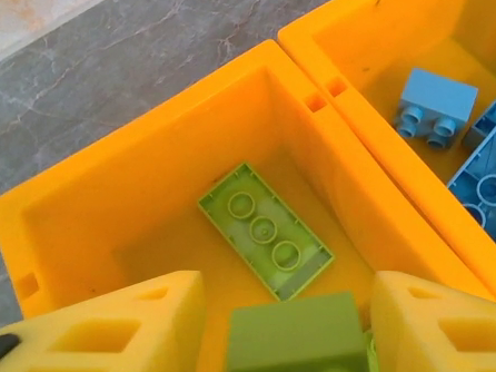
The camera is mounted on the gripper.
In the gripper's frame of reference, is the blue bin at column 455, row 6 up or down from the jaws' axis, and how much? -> It's 3.1 centimeters up in the gripper's frame.
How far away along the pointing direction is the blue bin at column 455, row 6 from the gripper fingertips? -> 16.2 centimeters along the approach axis.
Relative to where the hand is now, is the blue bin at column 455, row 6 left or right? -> Right for the blue bin at column 455, row 6.
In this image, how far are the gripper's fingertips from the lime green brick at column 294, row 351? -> 1.2 centimeters, roughly.
